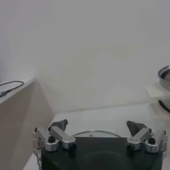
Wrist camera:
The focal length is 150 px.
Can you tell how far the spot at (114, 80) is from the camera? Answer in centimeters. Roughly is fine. 72 cm
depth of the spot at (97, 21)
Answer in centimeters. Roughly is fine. 67 cm
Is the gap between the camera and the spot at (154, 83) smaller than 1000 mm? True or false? True
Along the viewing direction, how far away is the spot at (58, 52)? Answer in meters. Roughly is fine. 0.73 m
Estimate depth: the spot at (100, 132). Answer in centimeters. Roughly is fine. 56 cm
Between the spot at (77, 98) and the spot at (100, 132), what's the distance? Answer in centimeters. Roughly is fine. 25 cm
